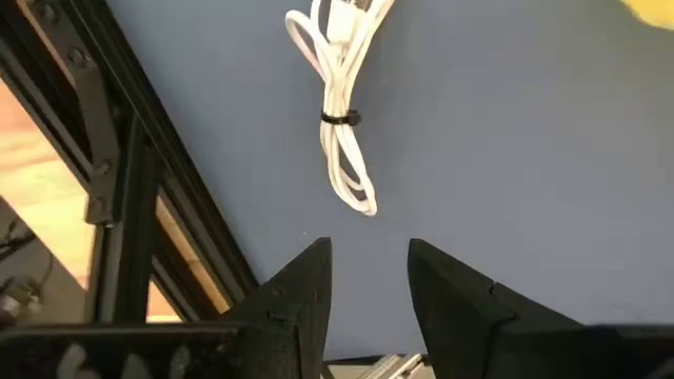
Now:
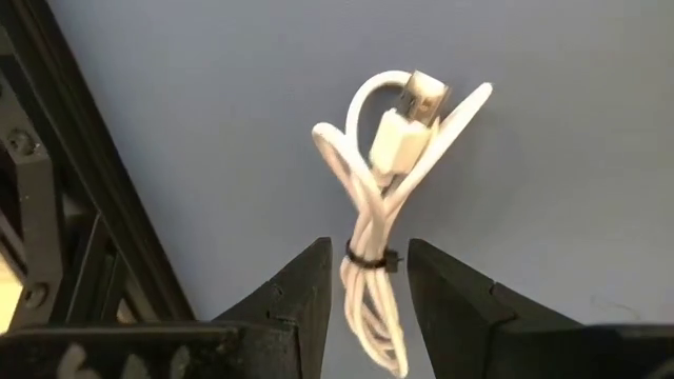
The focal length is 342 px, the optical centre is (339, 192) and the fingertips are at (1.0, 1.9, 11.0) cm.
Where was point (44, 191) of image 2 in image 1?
[97, 93]
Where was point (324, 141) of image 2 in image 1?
[294, 23]
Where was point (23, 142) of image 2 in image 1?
[78, 58]
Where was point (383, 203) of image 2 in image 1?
[341, 68]
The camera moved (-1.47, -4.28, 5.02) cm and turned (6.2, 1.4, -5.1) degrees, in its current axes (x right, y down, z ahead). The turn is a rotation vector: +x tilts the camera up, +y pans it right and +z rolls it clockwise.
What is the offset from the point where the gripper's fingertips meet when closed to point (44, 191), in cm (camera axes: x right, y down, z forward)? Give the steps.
Same point in image 1: (97, 93)
Lens distortion: small
Without the rotation = (97, 93) rotated by (-6.2, -1.4, 5.1) degrees = (99, 110)
Disparity in y = 110 − 191 = -81 px
Pixels from centre = 110 − 192 = -82 px
Depth = (focal length × move down − pixels from centre × move ahead) ÷ disparity = (342 × (-4.28) − (-82) × 5.02) ÷ (-81) = (-1463.76 − (-411.64)) ÷ (-81) = -1052.12 ÷ (-81) = 13.0 cm
Right of the camera ≈ -11.4 cm
Down from the camera ≈ -0.1 cm
From the fingertips = (right, down, depth) − fingertips = (-11.4, -0.1, 13.0) − (1.0, 1.9, 11.0) = (-12.4, -2.0, 2.0) cm
Between the fingers? no
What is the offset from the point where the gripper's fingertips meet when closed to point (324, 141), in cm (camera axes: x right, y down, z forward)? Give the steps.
Same point in image 1: (294, 23)
Lens distortion: small
Without the rotation = (294, 23) rotated by (-6.2, -1.4, 5.1) degrees = (301, 63)
Disparity in y = 63 − 141 = -78 px
Pixels from centre = 63 − 192 = -129 px
Depth = (focal length × move down − pixels from centre × move ahead) ÷ disparity = (342 × (-4.28) − (-129) × 5.02) ÷ (-78) = (-1463.76 − (-647.58)) ÷ (-78) = -816.18 ÷ (-78) = 10.5 cm
Right of the camera = (x − centre x) × depth ÷ focal length = (324 − 339) × 10.5 ÷ 342 = -0.5 cm
Down from the camera = (y − centre y) × depth ÷ focal length = (141 − 192) × 10.5 ÷ 342 = -1.6 cm
From the fingertips = (right, down, depth) − fingertips = (-0.5, -1.6, 10.5) − (1.0, 1.9, 11.0) = (-1.5, -3.5, -0.5) cm
Between the fingers? no
